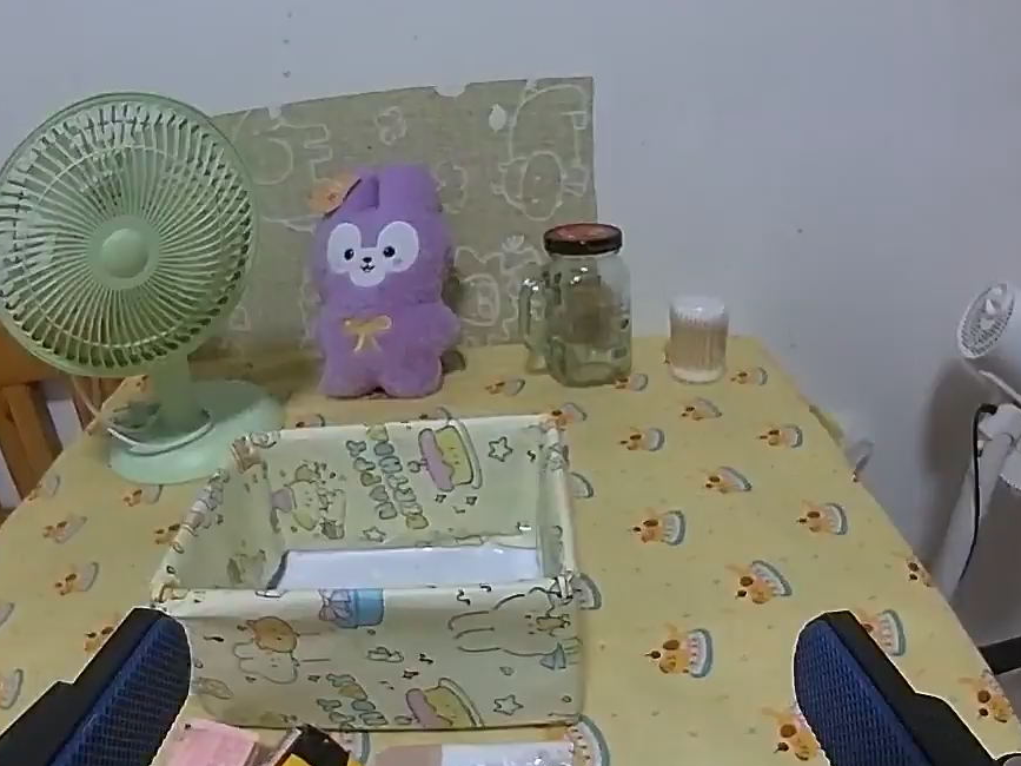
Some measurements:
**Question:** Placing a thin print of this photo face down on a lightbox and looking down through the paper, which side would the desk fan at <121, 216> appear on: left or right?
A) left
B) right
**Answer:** B

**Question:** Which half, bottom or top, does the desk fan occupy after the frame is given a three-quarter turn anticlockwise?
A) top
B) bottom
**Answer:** A

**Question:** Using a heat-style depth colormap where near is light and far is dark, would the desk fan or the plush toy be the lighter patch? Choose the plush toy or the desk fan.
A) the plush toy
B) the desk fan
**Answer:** B

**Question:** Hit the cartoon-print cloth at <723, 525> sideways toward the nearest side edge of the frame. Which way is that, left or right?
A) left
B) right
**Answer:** B

